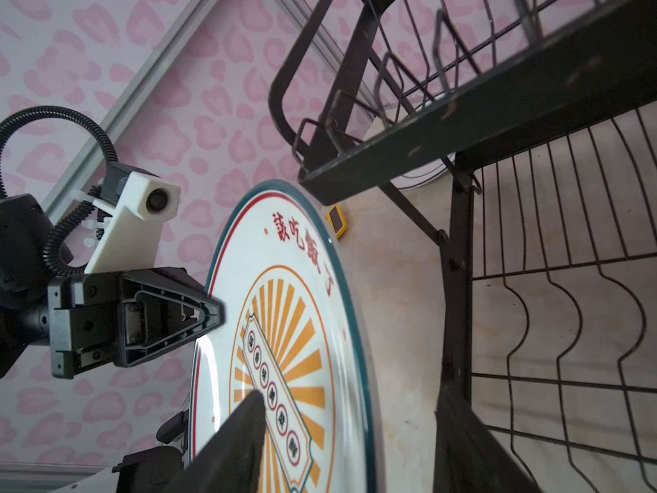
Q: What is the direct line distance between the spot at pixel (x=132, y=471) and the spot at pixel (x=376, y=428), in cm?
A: Best guess: 45.3 centimeters.
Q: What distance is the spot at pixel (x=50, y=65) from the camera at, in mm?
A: I'd estimate 487 millimeters.
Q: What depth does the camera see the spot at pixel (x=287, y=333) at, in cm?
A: Its depth is about 13.4 centimeters.
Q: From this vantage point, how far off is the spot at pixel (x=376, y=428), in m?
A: It's 0.069 meters away.
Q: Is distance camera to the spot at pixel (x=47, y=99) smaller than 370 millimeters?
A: No.
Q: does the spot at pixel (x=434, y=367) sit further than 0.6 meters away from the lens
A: No.
